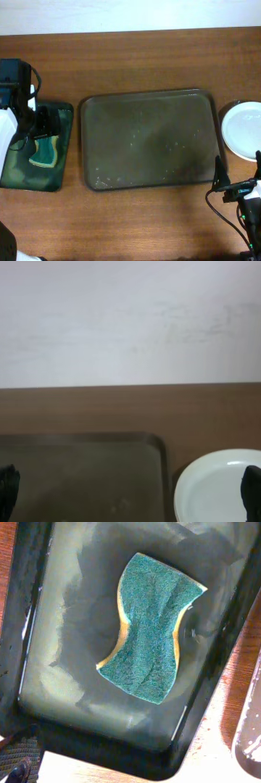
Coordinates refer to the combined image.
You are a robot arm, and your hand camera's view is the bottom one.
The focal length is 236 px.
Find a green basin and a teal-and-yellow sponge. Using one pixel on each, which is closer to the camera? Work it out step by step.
Green basin: at (30, 631), depth ≈ 23.0 cm
Teal-and-yellow sponge: at (148, 631), depth ≈ 20.6 cm
Comparison: 20.6 < 23.0
Answer: teal-and-yellow sponge
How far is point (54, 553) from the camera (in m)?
0.211
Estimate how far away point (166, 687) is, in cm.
21.8
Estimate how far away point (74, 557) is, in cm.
21.2
